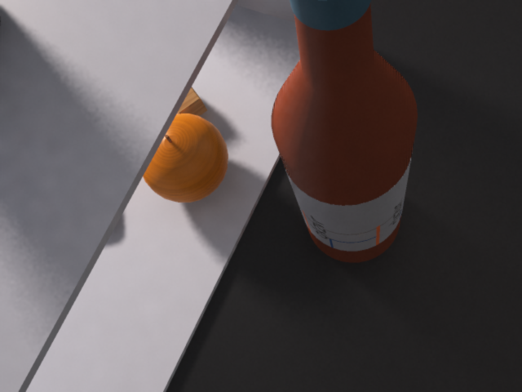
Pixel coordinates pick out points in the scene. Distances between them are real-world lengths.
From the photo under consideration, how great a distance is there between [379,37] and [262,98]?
12.1cm

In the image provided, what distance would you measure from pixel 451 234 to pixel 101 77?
29.3 centimetres

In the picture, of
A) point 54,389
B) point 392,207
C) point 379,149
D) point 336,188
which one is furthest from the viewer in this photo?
point 54,389

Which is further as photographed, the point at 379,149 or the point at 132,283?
the point at 132,283

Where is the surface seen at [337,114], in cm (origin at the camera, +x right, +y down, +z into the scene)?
(3.4, -3.6, 25.9)

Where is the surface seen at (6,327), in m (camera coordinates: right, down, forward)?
(-0.123, 0.063, 0.279)

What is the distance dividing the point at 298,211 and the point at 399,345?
134mm

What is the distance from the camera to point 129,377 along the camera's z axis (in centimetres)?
46.0

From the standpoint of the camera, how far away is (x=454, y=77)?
0.500 meters

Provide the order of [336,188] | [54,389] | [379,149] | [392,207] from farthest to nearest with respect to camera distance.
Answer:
[54,389], [392,207], [336,188], [379,149]

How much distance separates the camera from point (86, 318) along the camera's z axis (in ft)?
1.584

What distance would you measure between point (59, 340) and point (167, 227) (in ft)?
0.420

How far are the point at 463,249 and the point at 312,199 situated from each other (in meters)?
0.180

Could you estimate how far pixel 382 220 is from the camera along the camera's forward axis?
1.220 ft

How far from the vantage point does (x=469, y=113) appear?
1.600 feet

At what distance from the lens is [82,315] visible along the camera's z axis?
0.484 metres

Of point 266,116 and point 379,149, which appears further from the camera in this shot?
point 266,116

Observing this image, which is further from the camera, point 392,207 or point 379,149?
point 392,207

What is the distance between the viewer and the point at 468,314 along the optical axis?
1.433 ft

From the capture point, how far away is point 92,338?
476 millimetres

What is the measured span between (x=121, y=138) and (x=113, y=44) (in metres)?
0.059

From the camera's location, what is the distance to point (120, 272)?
19.31 inches

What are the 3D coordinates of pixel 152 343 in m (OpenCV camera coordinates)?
(-0.087, 0.118, 0.466)
